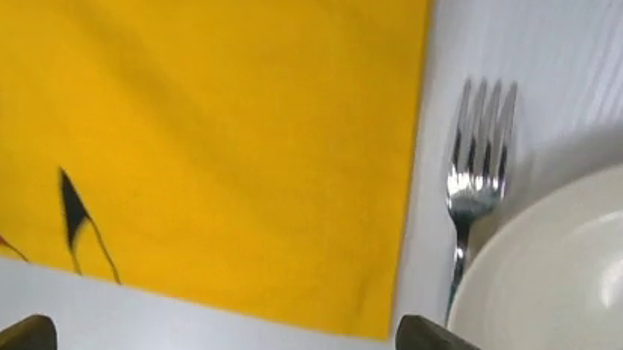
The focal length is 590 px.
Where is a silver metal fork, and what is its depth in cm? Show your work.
Position in the image: (478, 162)
Edge pixels: (446, 191), (502, 198)
Size in the image = √((502 − 446)² + (198 − 191)²) = 56 px
Physical size ≈ 2.5 cm
Depth = focal length × physical size ÷ size in the image = 590 × 2.5 ÷ 56 = 26.3 cm
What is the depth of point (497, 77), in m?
0.26
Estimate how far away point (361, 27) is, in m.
0.27
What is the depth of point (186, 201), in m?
0.35
